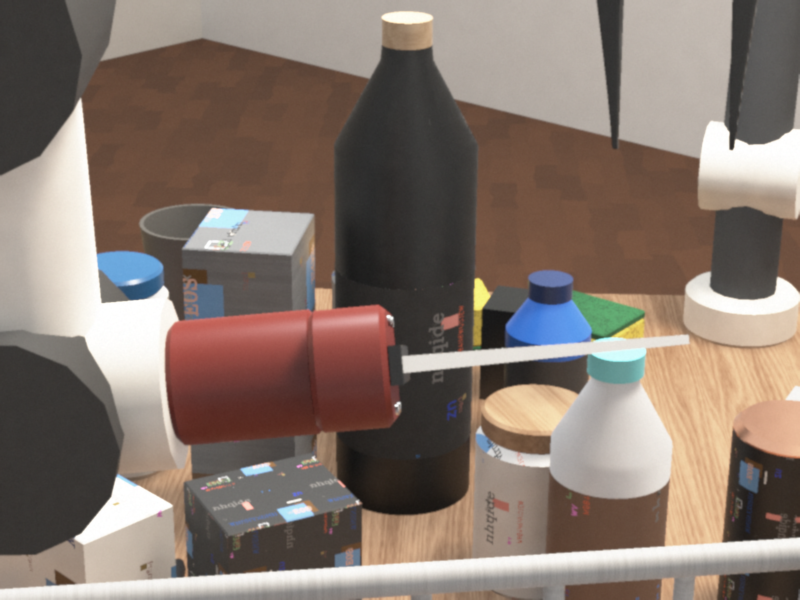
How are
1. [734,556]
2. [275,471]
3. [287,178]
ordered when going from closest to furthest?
[734,556] → [275,471] → [287,178]

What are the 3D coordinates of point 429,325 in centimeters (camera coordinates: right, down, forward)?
(1.8, 1.6, 102.9)

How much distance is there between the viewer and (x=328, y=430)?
0.715m

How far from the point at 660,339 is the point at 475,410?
0.499m

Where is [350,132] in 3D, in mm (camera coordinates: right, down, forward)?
(-30, -100, 1009)

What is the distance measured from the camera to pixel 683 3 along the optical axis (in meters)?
3.924

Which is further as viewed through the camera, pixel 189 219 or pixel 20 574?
pixel 189 219

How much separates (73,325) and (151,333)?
3.4cm

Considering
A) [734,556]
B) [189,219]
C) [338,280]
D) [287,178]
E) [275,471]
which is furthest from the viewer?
[287,178]

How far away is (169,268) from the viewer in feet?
4.073

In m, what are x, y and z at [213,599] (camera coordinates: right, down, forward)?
(-0.066, 0.107, 0.601)

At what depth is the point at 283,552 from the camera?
88.6cm

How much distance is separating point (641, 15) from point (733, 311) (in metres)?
2.803

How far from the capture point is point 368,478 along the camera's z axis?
1.073m

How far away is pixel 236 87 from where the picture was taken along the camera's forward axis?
4.575 meters

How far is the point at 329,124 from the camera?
4253mm

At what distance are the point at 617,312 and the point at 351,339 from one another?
62.4 cm

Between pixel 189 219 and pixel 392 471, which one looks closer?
pixel 392 471

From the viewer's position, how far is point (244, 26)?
4958 millimetres

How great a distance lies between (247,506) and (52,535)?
0.177m

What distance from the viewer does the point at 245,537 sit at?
87.2 cm

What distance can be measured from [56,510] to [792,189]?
0.724 metres

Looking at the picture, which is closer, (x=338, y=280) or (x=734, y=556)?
(x=734, y=556)
